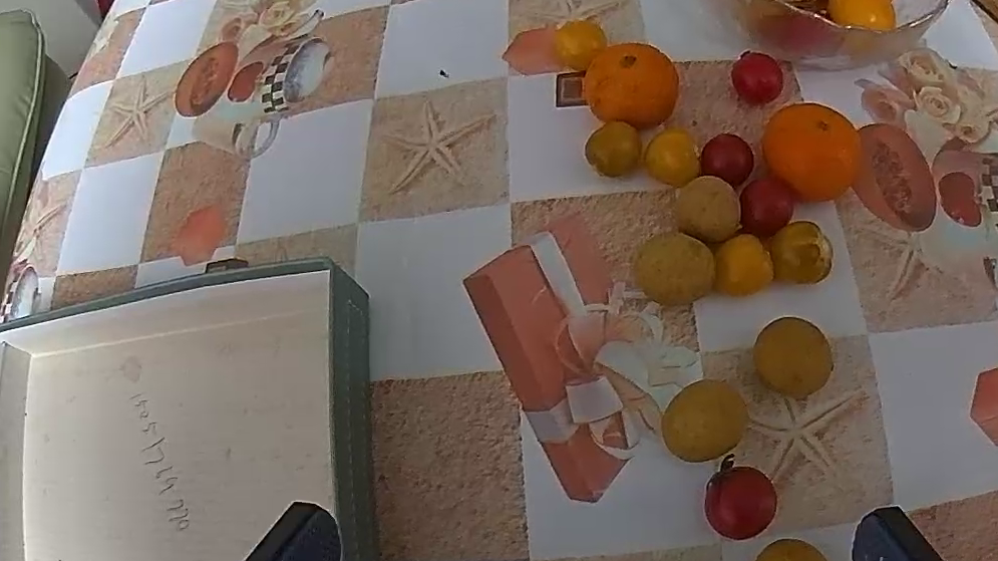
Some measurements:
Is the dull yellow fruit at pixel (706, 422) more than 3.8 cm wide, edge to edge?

No

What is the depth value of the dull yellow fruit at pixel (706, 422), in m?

0.186 m

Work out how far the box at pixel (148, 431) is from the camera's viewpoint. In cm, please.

20.5 cm

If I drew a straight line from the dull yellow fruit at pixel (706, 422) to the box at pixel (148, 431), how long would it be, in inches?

8.6 in

